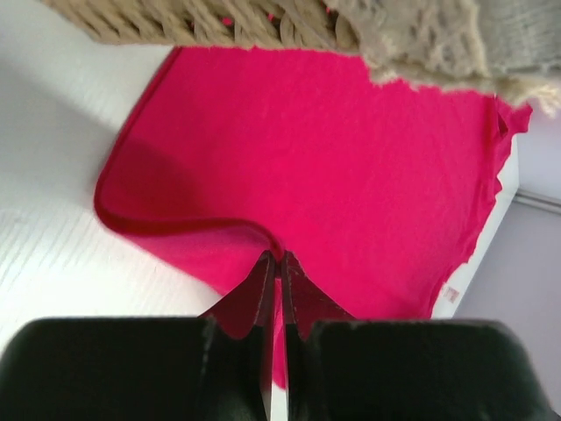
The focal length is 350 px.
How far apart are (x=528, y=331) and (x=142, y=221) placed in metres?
0.906

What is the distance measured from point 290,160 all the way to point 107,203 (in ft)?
0.410

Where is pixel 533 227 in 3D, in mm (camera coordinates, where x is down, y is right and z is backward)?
(28, 618, -838)

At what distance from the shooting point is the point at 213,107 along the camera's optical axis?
19.1 cm

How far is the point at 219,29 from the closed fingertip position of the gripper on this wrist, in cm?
9.0

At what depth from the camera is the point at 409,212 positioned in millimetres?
413

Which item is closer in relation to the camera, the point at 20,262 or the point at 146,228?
the point at 20,262

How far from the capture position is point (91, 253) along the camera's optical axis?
172mm

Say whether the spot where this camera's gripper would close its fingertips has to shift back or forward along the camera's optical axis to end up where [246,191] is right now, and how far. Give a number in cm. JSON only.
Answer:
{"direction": "forward", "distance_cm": 8.0}

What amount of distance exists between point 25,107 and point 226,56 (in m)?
0.097

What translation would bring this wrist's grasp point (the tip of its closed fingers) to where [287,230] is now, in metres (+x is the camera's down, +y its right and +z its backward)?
(-0.006, 0.006, -0.121)

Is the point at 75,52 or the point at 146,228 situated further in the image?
the point at 146,228

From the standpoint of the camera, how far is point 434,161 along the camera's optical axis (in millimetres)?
411

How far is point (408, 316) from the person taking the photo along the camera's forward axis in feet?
1.796

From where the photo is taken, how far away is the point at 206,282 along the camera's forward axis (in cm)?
23.2

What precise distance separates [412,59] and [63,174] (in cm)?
15.0

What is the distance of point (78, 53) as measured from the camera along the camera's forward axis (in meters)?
0.140

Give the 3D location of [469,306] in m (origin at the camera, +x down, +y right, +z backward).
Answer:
(0.226, 0.467, -0.853)

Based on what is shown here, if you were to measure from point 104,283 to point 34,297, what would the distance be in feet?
0.102

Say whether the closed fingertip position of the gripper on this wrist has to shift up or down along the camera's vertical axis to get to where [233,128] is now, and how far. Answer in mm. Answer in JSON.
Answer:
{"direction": "up", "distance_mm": 69}

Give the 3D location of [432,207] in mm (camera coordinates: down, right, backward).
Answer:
(-12, 201, -460)

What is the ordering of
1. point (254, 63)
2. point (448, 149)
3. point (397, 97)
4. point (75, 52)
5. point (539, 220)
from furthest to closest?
point (539, 220), point (448, 149), point (397, 97), point (254, 63), point (75, 52)

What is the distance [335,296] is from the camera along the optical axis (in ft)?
1.184

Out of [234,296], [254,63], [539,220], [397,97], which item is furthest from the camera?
[539,220]

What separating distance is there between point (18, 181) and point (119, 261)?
0.062m

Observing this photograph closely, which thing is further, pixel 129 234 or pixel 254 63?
pixel 254 63

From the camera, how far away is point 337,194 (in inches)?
11.74
